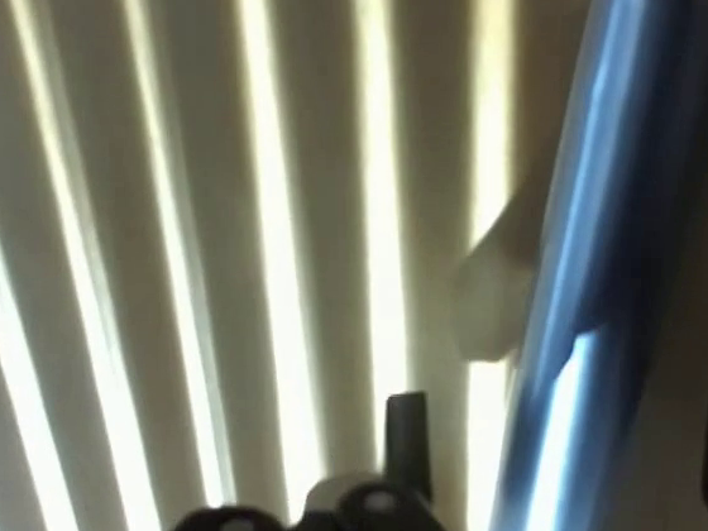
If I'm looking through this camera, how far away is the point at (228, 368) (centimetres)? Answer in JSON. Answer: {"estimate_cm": 17.8}
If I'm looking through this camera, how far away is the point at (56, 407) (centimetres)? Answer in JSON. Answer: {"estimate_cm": 18.7}
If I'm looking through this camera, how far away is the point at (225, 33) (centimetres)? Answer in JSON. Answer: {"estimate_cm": 15.1}
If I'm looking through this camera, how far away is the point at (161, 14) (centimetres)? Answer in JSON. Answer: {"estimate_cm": 15.2}
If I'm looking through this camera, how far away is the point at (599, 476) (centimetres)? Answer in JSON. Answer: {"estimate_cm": 14.6}
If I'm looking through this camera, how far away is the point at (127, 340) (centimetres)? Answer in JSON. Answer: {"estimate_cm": 17.8}
